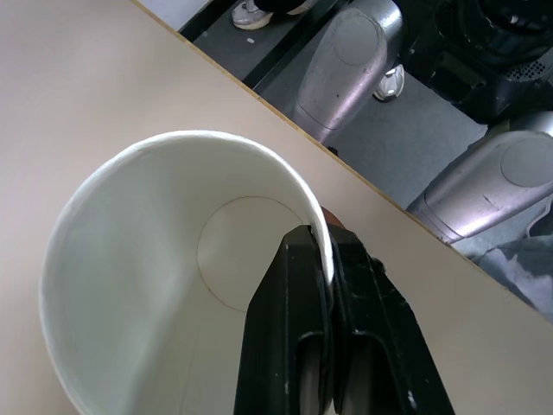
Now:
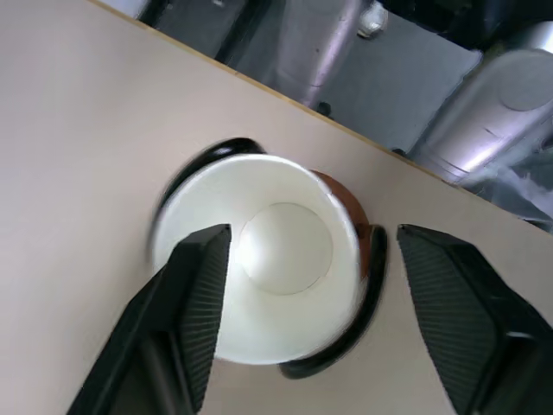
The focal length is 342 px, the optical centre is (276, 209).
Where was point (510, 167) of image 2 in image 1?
[498, 247]
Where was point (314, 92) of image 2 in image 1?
[326, 134]
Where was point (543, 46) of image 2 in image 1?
[546, 130]
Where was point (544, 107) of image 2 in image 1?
[542, 187]
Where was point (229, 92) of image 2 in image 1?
[252, 109]
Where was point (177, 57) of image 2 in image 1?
[209, 68]
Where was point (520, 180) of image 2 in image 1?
[507, 262]
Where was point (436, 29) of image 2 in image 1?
[452, 99]
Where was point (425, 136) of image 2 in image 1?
[425, 195]
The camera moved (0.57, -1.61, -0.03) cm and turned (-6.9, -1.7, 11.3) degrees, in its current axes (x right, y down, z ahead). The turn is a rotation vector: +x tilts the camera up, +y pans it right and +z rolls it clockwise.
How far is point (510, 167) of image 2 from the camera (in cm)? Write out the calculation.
In image 1: (498, 247)
Lens distortion: small
Corrected for the turn = (498, 247) rotated by (6.9, 1.7, -11.3) degrees = (512, 160)
Parallax in y = 160 - 167 = -7 px, too small to triangulate
Estimated depth ≈ 71.6 cm
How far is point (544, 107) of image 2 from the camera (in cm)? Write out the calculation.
In image 1: (542, 187)
Lens distortion: too large to triangulate
Estimated depth ≈ 32.1 cm
